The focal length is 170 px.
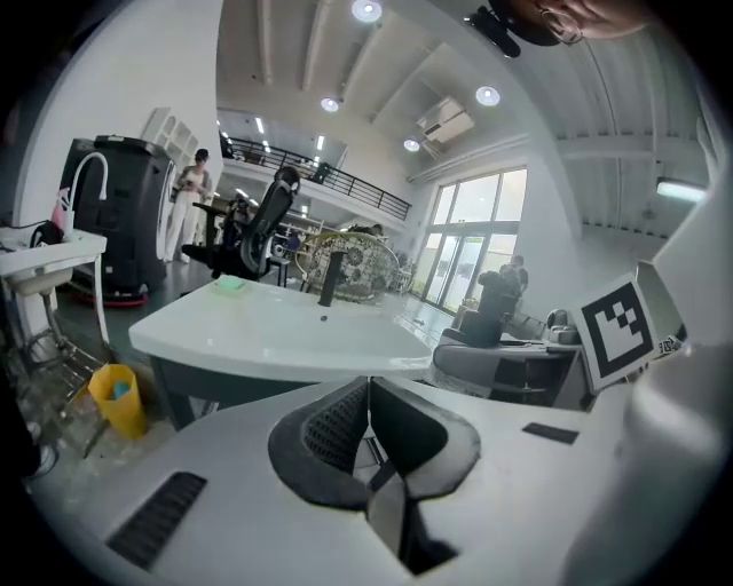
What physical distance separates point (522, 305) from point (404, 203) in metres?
5.484

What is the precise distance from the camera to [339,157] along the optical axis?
505.9 centimetres

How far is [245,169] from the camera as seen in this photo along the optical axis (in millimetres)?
4065

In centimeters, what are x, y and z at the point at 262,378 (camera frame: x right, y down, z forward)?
(-14.7, 12.2, 20.6)

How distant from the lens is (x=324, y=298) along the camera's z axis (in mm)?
555

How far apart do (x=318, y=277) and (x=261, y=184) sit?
6.014 metres

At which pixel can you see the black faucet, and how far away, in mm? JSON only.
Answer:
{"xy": [330, 278], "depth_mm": 545}

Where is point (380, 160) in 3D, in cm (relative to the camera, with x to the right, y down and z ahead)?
(47.3, -467.6, 527.8)

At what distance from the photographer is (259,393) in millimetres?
208

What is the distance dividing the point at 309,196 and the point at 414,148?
3.744 metres

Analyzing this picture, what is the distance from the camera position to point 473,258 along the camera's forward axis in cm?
414.5

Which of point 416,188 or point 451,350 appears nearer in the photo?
point 451,350

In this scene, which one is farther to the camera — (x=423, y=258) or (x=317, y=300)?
(x=423, y=258)

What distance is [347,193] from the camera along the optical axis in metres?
5.563

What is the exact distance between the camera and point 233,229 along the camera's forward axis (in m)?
0.918

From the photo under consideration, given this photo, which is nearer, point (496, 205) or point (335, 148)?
point (496, 205)

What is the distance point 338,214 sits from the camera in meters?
5.988

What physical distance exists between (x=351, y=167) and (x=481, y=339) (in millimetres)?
6721
